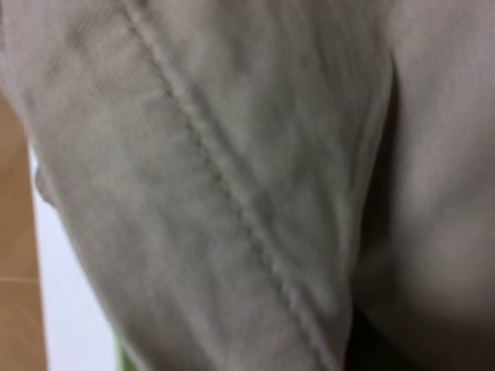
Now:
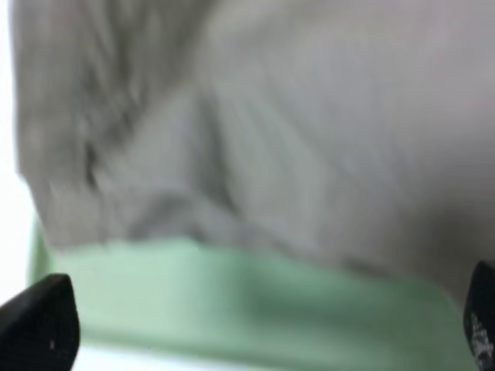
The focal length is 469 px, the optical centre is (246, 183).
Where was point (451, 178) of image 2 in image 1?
out of view
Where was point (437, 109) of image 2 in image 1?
out of view
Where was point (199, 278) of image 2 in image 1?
out of view
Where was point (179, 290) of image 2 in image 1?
out of view
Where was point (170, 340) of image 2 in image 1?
out of view
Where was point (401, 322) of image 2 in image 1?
out of view
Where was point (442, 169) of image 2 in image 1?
out of view
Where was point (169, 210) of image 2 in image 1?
out of view
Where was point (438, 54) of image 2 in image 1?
out of view
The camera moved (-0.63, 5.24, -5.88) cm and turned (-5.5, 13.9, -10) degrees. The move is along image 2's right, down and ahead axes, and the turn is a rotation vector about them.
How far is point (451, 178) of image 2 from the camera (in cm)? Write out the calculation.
In image 1: out of view, so can't triangulate
Depth ≈ 23.6 cm
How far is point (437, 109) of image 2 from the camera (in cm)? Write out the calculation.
In image 1: out of view, so can't triangulate
Depth ≈ 23.1 cm
